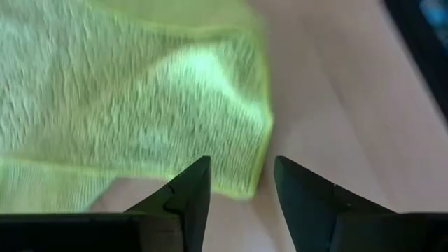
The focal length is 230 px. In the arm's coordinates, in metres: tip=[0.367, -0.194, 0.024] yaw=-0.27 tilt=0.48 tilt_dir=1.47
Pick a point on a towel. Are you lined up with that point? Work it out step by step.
Towel: pixel (134, 77)
Where the gripper would land: (246, 165)
Error right in the picture ≈ -0.073 m
Error up in the picture ≈ 0.057 m
Picture right, in the arm's axes = (cos(yaw), sin(yaw)) = (cos(-0.27), sin(-0.27)) = (0.964, -0.267)
Picture up, in the arm's axes = (-sin(yaw), cos(yaw)) = (0.267, 0.964)
Move = error right × picture right + error up × picture up = -0.073 × (0.964, -0.267) + 0.057 × (0.267, 0.964) = (-0.055, 0.074) m
Target = tip + move = (0.367, -0.194) + (-0.055, 0.074) = (0.312, -0.120) m
Distance to move = √((-0.055)² + 0.074²) = 0.092 m
Lined up (within 0.02 m)? 0.092 ≥ 0.02, so no
